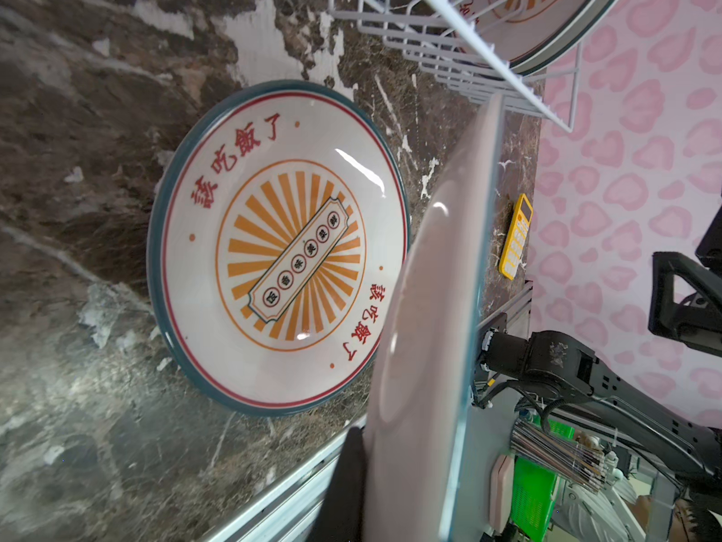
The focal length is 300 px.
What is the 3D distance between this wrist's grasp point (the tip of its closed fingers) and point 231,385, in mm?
105

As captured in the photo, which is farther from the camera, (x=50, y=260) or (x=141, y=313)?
(x=141, y=313)

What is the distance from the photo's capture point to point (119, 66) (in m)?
0.14

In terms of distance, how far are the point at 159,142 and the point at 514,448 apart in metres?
0.92

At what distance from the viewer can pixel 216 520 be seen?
20.2 centimetres

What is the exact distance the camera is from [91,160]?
0.14 metres

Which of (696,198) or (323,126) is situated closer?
(323,126)

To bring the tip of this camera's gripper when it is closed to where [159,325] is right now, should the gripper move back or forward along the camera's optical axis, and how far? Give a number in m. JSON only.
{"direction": "forward", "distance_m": 0.047}

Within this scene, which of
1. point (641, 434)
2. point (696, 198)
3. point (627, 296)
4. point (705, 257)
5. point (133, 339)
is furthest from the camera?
point (627, 296)

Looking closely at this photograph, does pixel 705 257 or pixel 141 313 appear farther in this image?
pixel 705 257

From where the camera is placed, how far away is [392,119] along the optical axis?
27.3 cm

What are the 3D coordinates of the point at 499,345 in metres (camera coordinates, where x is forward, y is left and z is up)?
(0.483, -0.226, -0.114)

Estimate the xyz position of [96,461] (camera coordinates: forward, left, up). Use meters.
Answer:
(0.152, 0.126, -0.086)

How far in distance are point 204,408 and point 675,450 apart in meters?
0.56

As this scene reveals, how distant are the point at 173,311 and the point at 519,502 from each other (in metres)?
0.98

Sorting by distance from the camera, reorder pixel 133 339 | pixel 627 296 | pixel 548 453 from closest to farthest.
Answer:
pixel 133 339 → pixel 627 296 → pixel 548 453

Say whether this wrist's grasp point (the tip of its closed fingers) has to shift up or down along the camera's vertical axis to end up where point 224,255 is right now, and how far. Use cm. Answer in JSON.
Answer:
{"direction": "up", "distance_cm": 5.9}

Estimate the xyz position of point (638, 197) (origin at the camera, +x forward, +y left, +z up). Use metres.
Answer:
(0.590, -0.568, 0.140)

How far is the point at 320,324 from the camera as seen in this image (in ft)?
0.77

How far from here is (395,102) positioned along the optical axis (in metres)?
0.27

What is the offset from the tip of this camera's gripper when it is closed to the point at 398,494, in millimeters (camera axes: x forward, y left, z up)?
(-38, -3, 12)

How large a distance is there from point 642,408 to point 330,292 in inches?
18.46

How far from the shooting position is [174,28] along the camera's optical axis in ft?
0.50

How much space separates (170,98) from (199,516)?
0.738 ft

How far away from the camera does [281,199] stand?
19.7 centimetres

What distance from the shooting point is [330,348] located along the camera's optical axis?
24.1 centimetres

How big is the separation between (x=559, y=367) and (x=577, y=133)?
0.51 meters
